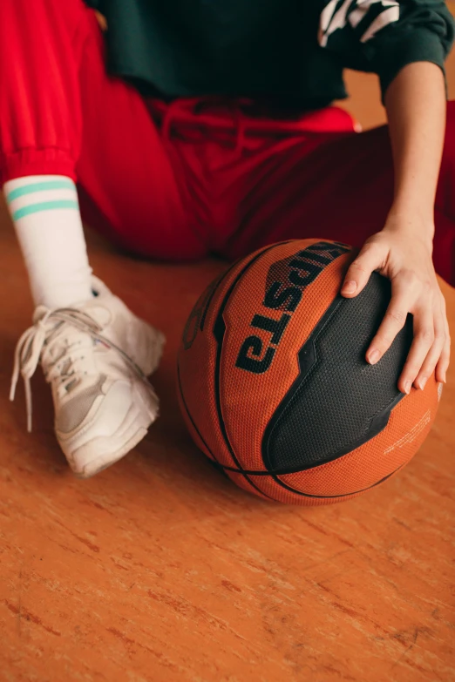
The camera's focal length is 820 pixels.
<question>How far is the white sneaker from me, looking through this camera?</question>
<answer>808 millimeters</answer>
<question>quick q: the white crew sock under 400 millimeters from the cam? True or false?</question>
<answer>False</answer>
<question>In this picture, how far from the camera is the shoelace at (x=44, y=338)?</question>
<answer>829 millimeters</answer>
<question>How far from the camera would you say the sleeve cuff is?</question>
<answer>823 millimeters</answer>
